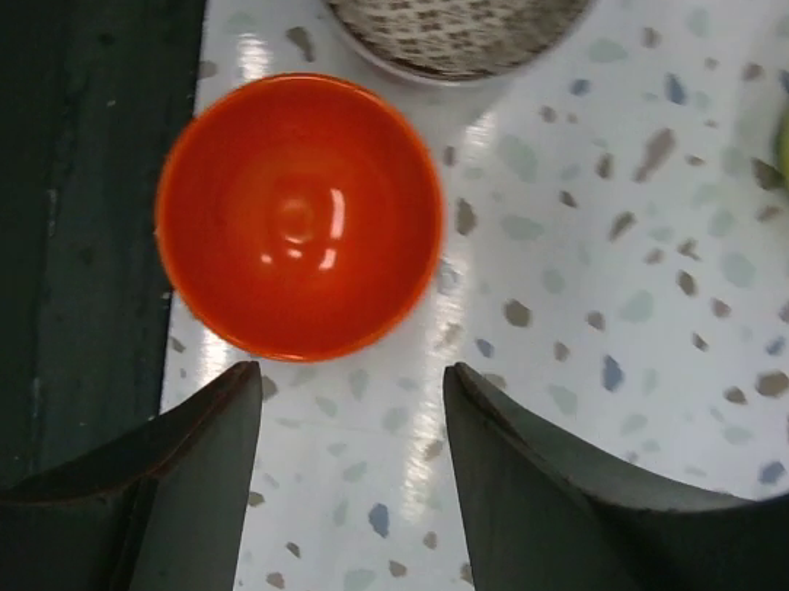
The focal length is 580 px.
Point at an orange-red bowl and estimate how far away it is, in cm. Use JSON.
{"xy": [300, 204], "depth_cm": 25.6}
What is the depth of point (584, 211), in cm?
29.3
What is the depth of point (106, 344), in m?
0.294
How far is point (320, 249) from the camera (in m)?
0.260
